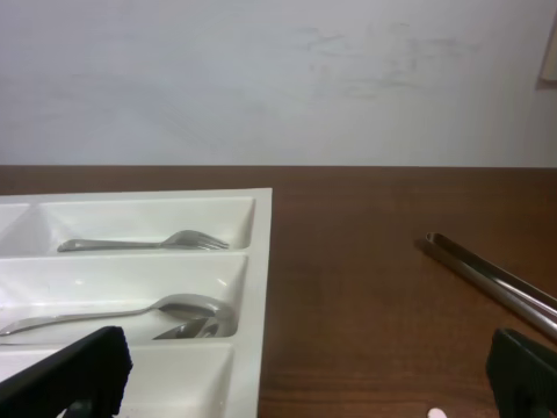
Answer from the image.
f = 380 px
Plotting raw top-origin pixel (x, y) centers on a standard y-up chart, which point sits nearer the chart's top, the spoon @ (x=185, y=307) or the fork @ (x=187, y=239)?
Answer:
The spoon
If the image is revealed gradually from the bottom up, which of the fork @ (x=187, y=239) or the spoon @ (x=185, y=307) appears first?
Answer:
The spoon
